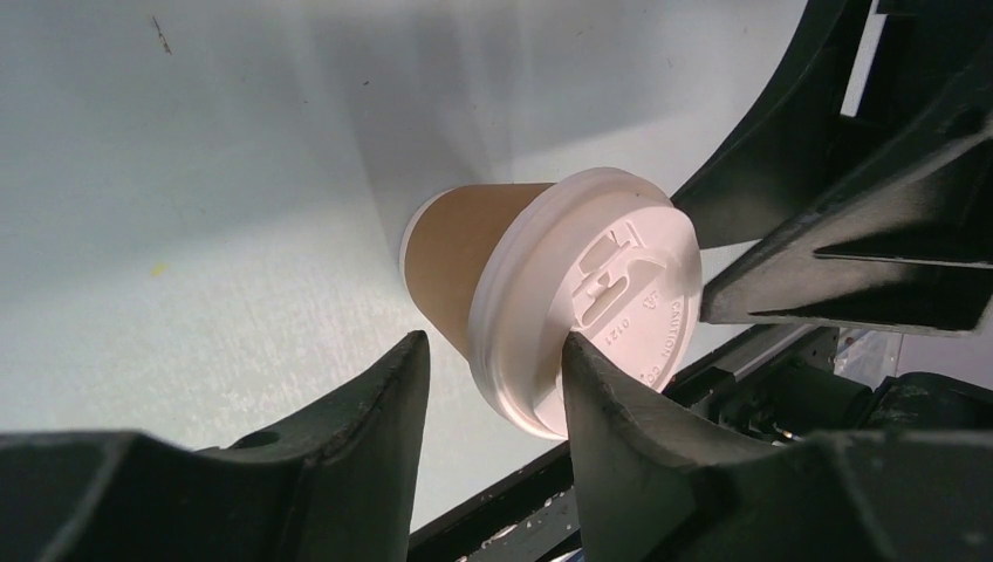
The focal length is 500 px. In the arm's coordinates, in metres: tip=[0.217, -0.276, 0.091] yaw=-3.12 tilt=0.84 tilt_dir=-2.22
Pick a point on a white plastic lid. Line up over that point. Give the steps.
White plastic lid: at (590, 272)
Spot straight below the gripper: (493, 342)
Offset right in the picture ≈ 0.019 m
Offset up in the picture ≈ 0.022 m
Picture right, in the arm's axes = (cos(yaw), sin(yaw)) = (cos(-3.12), sin(-3.12)) = (-1.000, -0.022)
Picture up, in the arm's axes = (-sin(yaw), cos(yaw)) = (0.022, -1.000)
Move = offset right * picture right + offset up * picture up = 0.019 * (-1.000, -0.022) + 0.022 * (0.022, -1.000) = (-0.019, -0.022) m
Target = tip + move = (0.217, -0.276) + (-0.019, -0.022) = (0.198, -0.298) m
Distance to move = sqrt((-0.019)^2 + (-0.022)^2) = 0.029 m
Lined up to begin with (within 0.02 m)? 0.029 >= 0.02, so no
